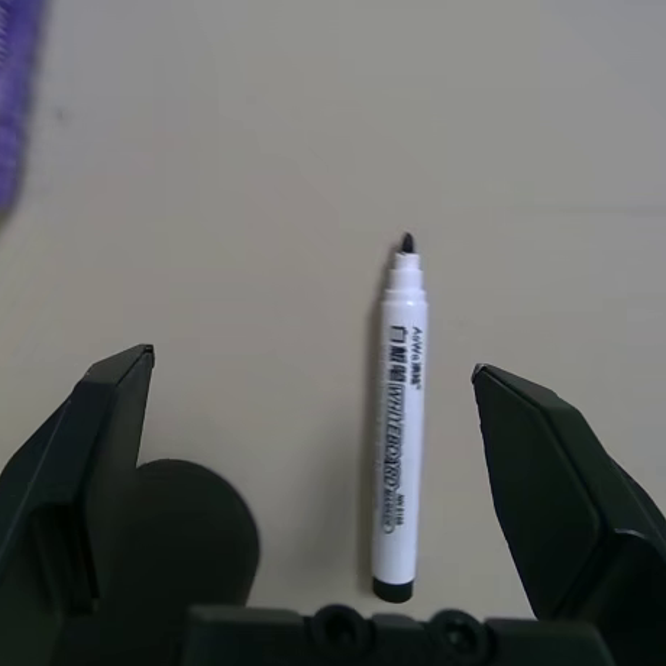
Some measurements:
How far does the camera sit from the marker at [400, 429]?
18.1 cm
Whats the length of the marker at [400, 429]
12.1 cm
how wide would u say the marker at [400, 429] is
1.5 cm
